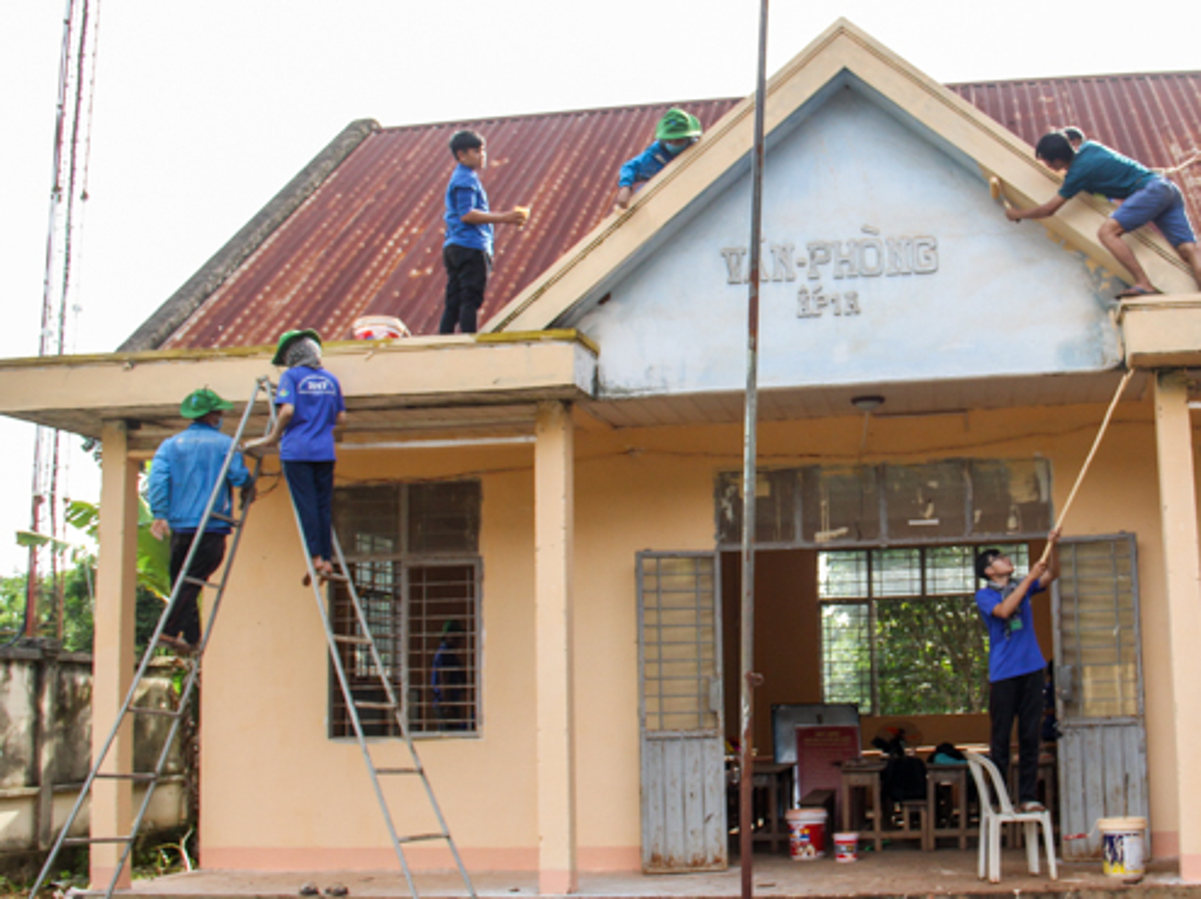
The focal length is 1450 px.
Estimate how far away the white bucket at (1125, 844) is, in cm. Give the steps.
Edges: (1124, 815), (1124, 880)
Real size: about 36.3 cm
Size in the image = 880 - 815 = 65 px
Depth = focal length * real size / size in the image = 1450 * 36.3 / 65 = 809.8 cm
